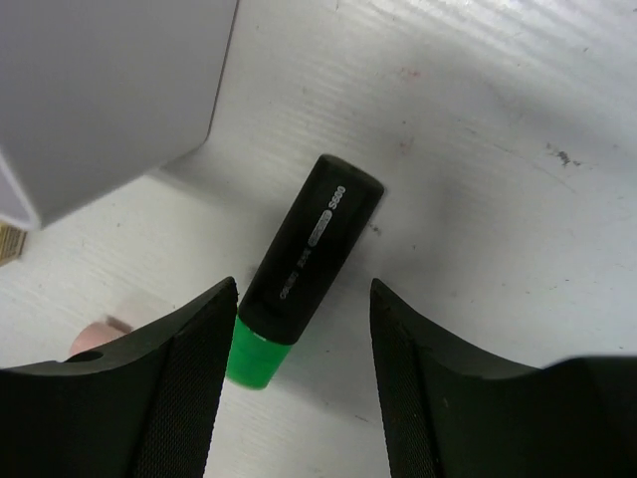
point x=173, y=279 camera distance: 17.2 cm
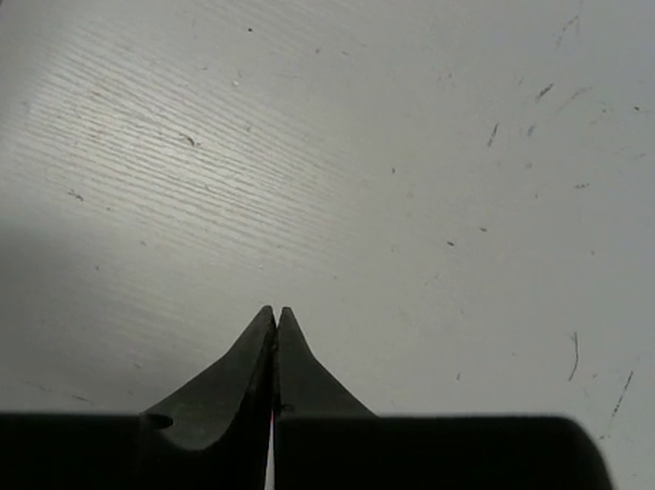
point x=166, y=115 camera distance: 28.1 cm
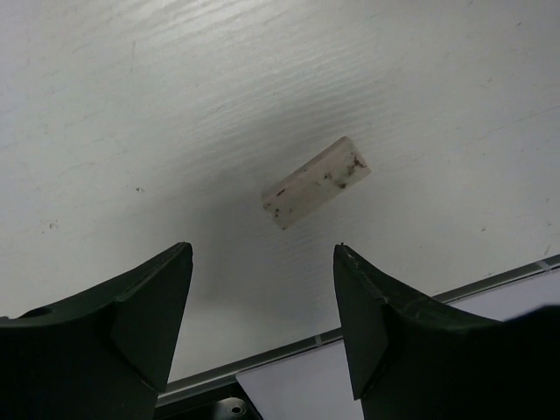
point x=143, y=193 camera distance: 17.9 cm
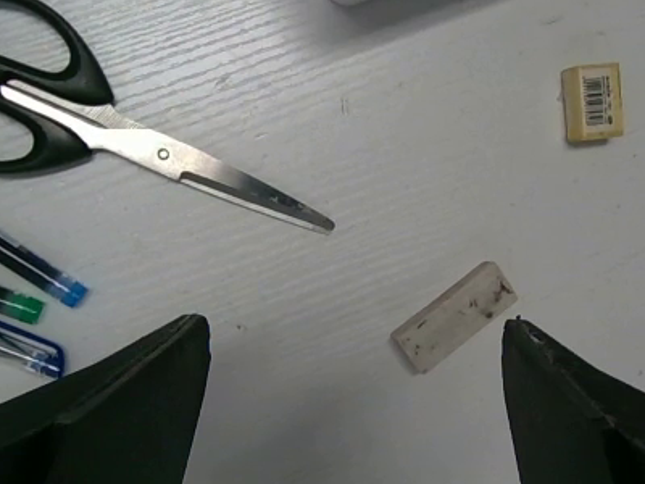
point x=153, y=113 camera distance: 24.8 cm
